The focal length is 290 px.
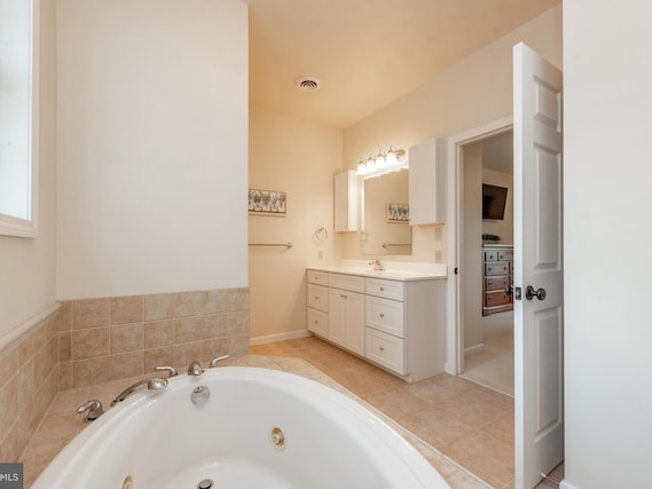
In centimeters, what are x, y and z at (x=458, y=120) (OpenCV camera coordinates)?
(113, -107, 256)

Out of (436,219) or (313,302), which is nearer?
(436,219)

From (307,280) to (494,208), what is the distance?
12.1 feet

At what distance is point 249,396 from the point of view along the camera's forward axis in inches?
49.9

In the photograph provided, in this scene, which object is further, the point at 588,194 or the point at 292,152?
the point at 292,152

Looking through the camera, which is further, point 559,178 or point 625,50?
point 559,178

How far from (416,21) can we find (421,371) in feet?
8.68

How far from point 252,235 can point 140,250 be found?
1756 mm

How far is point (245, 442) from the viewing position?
127 cm

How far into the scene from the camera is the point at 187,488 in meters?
1.14

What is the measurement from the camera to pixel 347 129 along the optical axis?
3809 millimetres

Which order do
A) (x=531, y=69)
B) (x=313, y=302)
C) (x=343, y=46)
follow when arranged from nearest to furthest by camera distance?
(x=531, y=69) < (x=343, y=46) < (x=313, y=302)

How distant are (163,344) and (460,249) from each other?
7.64 ft

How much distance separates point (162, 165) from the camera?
1.49 metres

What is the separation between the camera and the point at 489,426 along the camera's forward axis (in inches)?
71.0

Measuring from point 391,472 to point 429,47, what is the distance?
109 inches

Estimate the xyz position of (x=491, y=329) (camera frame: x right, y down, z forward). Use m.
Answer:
(2.19, 1.13, 4.00)

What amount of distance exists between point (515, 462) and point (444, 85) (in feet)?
9.09

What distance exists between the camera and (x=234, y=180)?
1.69 m

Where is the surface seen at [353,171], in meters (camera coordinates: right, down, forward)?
(0.32, -0.89, 3.55)

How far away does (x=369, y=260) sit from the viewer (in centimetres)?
338

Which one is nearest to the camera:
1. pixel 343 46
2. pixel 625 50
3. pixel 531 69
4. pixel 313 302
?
pixel 625 50

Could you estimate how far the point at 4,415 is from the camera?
2.34 feet
